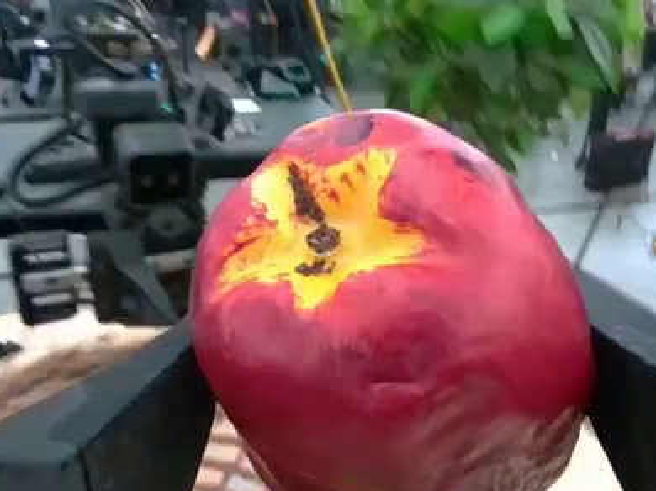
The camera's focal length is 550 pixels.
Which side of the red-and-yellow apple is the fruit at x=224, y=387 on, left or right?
Left.
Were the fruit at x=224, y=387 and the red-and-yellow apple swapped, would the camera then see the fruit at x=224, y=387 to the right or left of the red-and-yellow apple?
Right.
